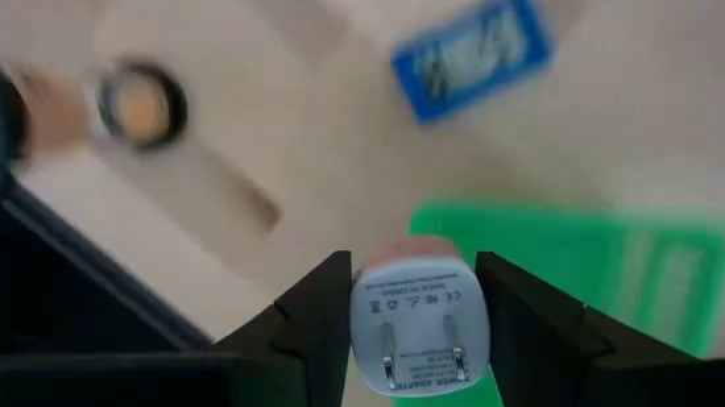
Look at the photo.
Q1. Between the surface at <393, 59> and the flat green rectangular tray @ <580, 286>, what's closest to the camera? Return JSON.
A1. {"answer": "surface at <393, 59>"}

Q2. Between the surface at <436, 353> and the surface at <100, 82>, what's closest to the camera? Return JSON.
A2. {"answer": "surface at <436, 353>"}

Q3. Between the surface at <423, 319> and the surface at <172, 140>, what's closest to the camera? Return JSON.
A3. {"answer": "surface at <423, 319>"}

